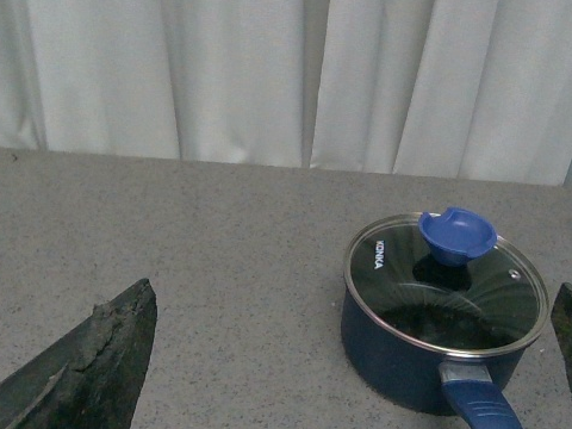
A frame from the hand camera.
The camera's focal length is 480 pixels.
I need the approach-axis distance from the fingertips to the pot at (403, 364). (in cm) 17.2 cm
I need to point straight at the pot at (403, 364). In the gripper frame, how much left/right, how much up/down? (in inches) right by 2.5 in, then down by 8.3 in
